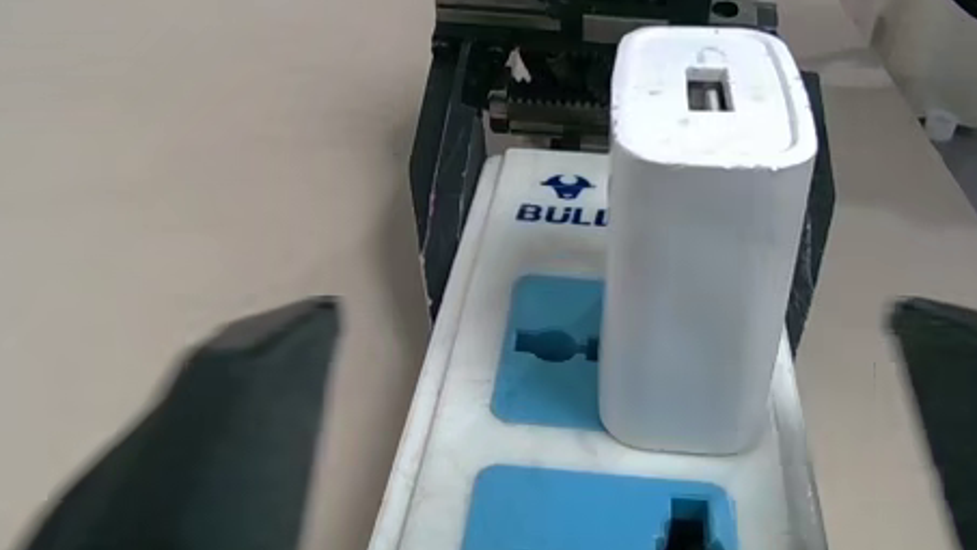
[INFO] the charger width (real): 2.3cm.
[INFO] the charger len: 6.1cm.
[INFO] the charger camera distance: 10.1cm.
